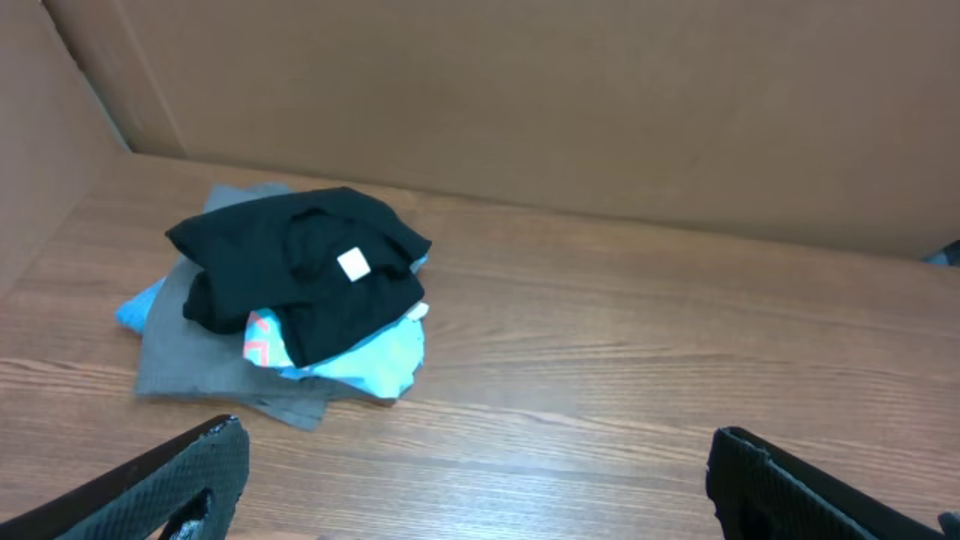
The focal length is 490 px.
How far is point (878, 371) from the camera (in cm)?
76.4
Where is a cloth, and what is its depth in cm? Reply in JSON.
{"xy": [195, 368], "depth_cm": 54.5}
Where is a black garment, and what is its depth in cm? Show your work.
Position in the image: (264, 245)
Opposite edges: (187, 302), (425, 253)
Size in pixels = √((425 − 187)² + (302 − 253)²) = 243 px
Actual size ≈ 27.6 cm
Depth = focal length × actual size / size in pixels = 490 × 27.6 / 243 = 55.7 cm
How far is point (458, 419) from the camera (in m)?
0.617
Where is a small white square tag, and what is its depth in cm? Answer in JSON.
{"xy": [351, 261], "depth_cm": 57.3}
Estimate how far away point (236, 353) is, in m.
0.554
